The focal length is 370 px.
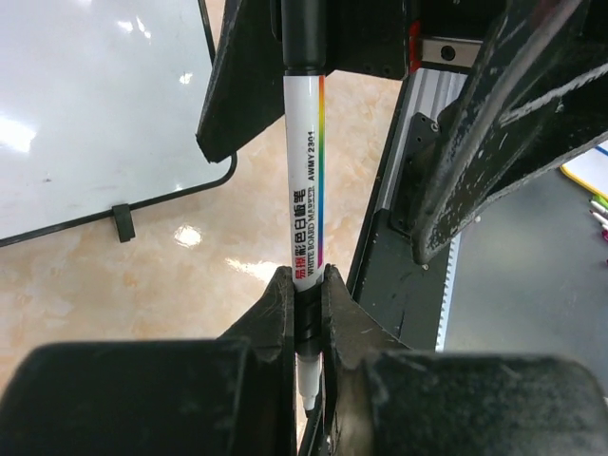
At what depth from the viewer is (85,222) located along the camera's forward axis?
0.30 meters

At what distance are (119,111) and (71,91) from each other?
0.03 meters

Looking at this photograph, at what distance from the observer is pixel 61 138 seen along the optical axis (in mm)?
279

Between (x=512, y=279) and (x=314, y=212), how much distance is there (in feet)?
1.72

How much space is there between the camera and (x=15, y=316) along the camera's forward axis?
0.29 m

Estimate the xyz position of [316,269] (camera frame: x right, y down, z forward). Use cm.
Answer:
(0.2, 1.3, 11.7)

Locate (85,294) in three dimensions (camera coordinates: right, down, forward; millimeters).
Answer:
(-192, 56, 316)

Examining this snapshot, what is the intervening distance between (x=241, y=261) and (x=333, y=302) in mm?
292

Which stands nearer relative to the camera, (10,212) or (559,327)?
(10,212)

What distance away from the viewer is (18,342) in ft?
0.94

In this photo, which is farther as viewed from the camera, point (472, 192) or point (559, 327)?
point (559, 327)

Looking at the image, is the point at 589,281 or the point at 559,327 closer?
the point at 559,327

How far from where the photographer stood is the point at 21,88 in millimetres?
260

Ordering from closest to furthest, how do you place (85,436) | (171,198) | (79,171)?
1. (85,436)
2. (79,171)
3. (171,198)

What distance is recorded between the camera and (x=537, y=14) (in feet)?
0.24

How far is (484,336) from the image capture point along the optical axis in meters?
0.48

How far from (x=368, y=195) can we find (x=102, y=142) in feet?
1.00

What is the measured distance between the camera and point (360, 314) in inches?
3.63

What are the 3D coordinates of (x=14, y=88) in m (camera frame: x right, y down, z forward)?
(-0.207, -0.098, 0.258)

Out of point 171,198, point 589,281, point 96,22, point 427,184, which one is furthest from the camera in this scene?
point 589,281

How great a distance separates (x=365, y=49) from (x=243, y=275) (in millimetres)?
270

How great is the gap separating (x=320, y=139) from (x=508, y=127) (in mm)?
46

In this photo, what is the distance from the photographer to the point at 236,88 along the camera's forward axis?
138mm
